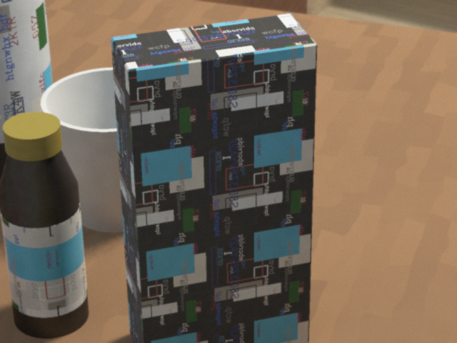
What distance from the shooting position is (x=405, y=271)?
75.9cm

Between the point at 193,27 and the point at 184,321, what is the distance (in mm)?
156

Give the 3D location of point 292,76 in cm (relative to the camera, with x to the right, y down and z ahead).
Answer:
(3.1, -4.6, 61.2)

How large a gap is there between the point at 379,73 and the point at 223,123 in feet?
1.290

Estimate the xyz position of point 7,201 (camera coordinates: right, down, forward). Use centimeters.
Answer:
(-11.7, 1.6, 66.7)

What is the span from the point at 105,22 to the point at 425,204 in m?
0.372

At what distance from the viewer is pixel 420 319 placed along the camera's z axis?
71.8 cm

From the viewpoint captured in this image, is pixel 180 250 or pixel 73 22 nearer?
pixel 180 250

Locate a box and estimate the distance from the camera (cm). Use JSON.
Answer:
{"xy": [217, 180], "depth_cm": 62.9}

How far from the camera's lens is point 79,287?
2.306 feet

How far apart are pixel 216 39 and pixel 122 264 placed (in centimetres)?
20.5

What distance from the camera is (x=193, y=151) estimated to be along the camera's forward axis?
617 millimetres

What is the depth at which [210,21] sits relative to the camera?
1073 millimetres

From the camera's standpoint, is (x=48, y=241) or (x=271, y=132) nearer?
(x=271, y=132)

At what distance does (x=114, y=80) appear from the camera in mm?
625

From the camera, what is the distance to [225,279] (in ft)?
2.170

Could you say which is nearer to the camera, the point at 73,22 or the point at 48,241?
the point at 48,241

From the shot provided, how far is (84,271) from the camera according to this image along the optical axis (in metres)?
0.707
